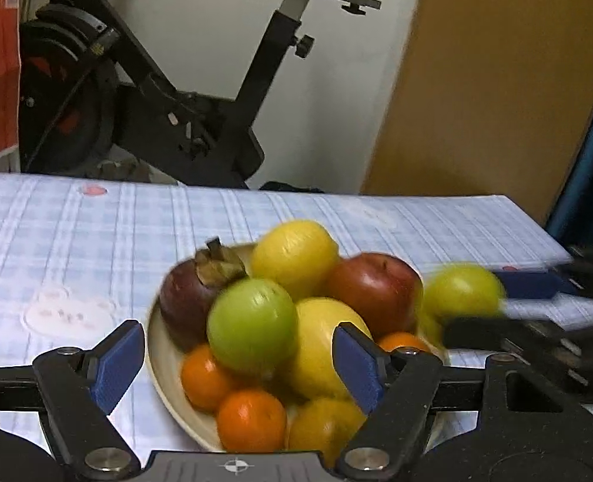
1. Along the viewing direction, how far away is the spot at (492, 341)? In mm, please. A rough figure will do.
177 mm
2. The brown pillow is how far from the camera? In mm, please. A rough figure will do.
no brown pillow in view
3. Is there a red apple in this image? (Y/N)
Y
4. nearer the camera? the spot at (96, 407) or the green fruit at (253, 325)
the spot at (96, 407)
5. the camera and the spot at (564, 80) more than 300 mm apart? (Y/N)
Y
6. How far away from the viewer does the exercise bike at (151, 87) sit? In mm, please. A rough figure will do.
776 mm
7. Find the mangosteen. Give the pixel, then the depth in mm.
(196, 296), 235 mm
